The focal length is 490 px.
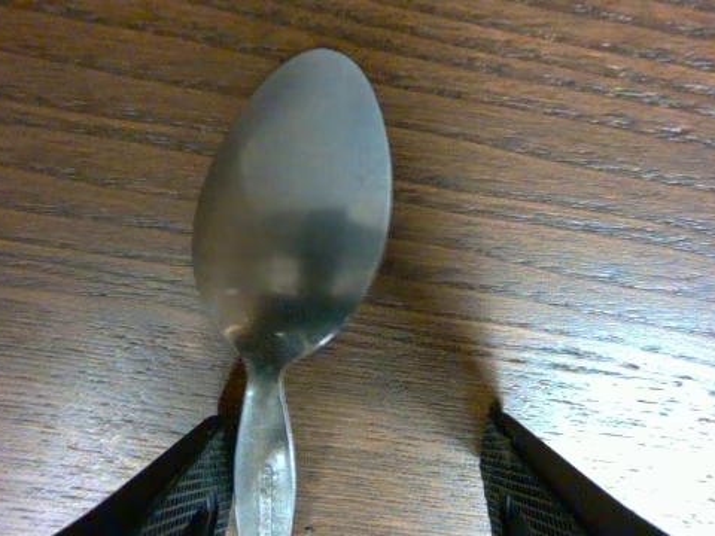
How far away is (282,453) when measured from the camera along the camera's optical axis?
9.3 cm

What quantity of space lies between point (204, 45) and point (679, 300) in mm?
90

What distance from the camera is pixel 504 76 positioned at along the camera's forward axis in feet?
0.236

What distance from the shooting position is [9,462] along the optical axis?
10.3 cm

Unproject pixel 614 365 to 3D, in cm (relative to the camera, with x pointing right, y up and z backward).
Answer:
(4.8, -1.8, -9.0)

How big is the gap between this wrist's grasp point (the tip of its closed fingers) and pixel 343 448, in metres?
0.006

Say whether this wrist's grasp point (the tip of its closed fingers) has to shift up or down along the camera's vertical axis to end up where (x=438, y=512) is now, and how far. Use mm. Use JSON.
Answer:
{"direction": "down", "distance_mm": 20}

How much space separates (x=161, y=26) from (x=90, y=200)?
0.031m

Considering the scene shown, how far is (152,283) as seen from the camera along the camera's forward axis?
0.086m

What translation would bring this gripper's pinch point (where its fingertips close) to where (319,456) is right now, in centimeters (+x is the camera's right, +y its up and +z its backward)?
(-0.8, -0.5, -0.5)

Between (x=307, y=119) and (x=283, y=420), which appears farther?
(x=283, y=420)

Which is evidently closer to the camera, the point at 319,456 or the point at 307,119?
the point at 307,119

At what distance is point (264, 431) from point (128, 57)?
0.067 meters

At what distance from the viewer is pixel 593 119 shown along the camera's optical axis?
7.4cm

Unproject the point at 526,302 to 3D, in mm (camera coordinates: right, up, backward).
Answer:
(30, -6, -86)

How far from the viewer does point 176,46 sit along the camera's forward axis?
7.2cm

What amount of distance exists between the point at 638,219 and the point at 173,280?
8.0 cm

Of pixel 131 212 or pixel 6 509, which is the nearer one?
pixel 131 212

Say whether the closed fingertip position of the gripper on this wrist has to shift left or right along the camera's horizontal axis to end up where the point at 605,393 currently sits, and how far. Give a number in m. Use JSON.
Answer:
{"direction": "right", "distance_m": 0.048}

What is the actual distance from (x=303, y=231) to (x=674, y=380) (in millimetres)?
76

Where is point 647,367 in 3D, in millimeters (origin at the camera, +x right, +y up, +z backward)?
(55, -19, -90)

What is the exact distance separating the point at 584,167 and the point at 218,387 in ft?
0.251

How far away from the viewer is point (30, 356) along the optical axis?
0.305 ft

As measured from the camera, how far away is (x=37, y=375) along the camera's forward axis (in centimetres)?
9.5

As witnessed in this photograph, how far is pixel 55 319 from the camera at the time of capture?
9.0 cm
